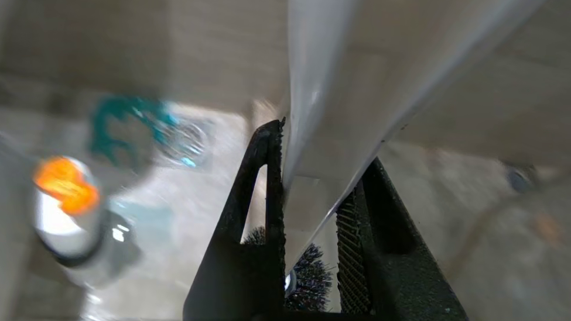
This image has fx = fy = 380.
farthest of the spot at pixel (x=232, y=293) and the spot at pixel (x=193, y=61): The spot at pixel (x=193, y=61)
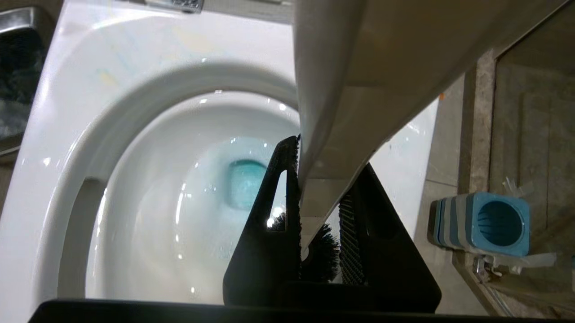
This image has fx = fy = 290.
farthest of the spot at pixel (x=226, y=94) and the spot at pixel (x=457, y=189): The spot at pixel (x=457, y=189)
